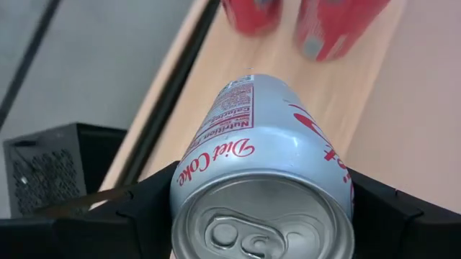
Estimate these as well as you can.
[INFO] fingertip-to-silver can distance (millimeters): 46
